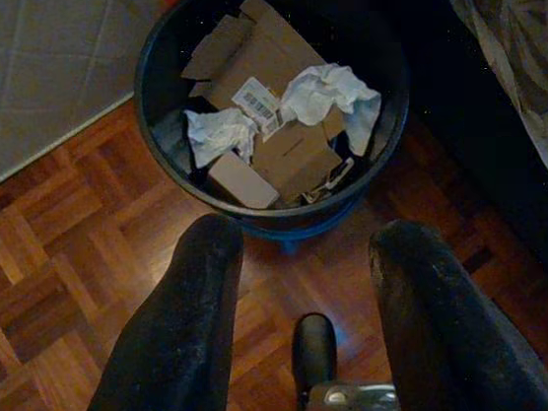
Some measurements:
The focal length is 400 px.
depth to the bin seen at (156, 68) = 39.2 cm
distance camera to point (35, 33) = 43.4 cm
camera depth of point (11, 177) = 65.8 cm
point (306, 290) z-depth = 62.6 cm
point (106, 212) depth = 65.7 cm
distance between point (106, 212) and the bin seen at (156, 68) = 34.3 cm
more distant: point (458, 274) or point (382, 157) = point (382, 157)
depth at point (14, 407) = 59.7 cm
